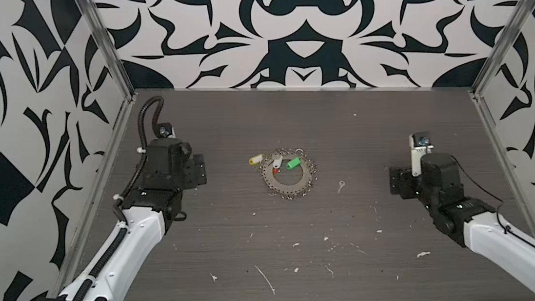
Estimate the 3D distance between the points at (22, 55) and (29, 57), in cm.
2.4
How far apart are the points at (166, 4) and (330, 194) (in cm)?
68.9
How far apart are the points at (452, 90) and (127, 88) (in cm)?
109.5
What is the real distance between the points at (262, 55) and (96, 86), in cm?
50.2
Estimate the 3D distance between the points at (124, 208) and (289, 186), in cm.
49.4
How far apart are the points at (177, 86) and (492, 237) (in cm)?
102.9
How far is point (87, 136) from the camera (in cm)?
99.4
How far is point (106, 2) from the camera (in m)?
1.022
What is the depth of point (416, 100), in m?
1.272
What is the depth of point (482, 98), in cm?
127.8
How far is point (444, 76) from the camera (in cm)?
124.4
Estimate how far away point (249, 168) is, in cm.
104.7
